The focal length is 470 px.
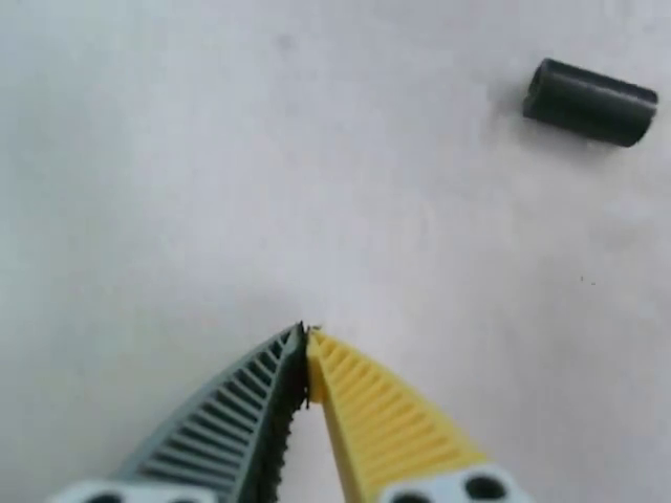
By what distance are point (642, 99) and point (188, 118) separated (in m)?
0.134

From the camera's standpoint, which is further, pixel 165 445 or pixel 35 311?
pixel 35 311

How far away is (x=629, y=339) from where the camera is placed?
0.139 meters

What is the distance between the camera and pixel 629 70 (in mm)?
151

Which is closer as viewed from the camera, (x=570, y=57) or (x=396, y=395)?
(x=396, y=395)

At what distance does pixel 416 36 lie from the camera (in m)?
0.153

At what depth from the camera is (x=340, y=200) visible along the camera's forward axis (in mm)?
145

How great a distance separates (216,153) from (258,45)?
3.8 cm

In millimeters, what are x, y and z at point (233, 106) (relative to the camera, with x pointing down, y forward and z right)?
(-46, 150, -33)

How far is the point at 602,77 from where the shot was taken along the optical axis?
0.137 m

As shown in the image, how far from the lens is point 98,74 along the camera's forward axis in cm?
15.1

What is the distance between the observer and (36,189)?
14.6 cm

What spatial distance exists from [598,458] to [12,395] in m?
0.168

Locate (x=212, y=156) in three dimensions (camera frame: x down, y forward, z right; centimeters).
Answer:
(-3.0, 14.7, -3.9)

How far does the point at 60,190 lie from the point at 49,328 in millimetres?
42

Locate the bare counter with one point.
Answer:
(158,157)

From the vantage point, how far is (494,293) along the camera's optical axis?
14.1cm
